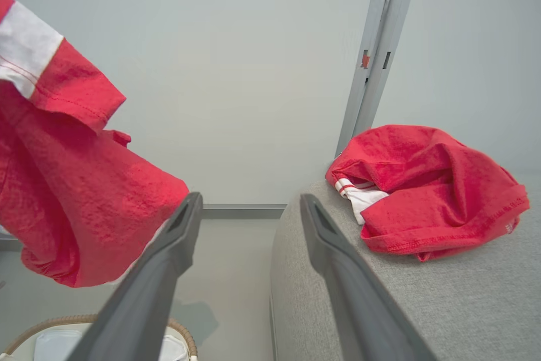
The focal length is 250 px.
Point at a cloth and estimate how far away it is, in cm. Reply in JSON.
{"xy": [455, 203], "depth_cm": 24.1}
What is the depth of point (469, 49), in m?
0.517
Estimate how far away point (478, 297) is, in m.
0.204
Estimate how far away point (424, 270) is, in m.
0.235
